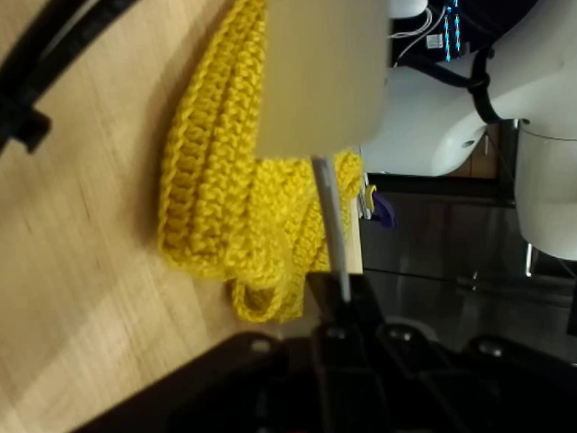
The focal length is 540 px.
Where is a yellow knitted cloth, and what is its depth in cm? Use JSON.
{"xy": [239, 207], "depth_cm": 23.8}
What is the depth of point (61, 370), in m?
0.22
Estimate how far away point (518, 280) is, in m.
2.99
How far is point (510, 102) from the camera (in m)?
0.48
